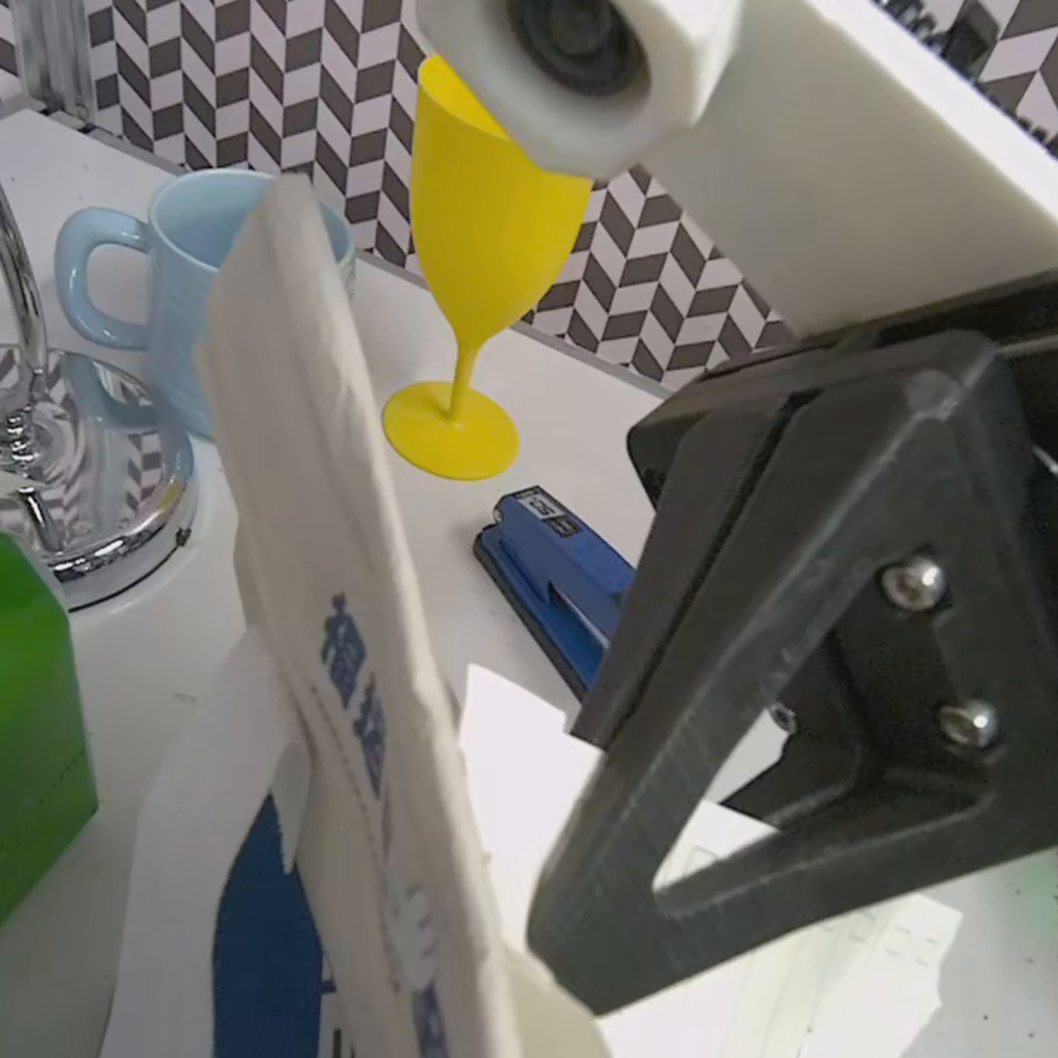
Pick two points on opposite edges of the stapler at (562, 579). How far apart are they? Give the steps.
True span ≈ 5.3 cm
Edges: (517, 612), (610, 546)
Span in pixels = sqrt((610 - 517)^2 + (612 - 546)^2) = 114 px
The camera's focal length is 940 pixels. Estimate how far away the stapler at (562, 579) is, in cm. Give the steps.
Depth = focal length * true span / span in pixels = 940 * 5.3 / 114 = 43.7 cm
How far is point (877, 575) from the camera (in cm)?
12.6
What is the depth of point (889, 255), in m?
0.13
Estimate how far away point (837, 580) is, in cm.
11.6
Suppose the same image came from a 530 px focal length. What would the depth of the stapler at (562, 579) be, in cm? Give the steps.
Depth = focal length * true span / span in pixels = 530 * 5.3 / 114 = 24.6 cm
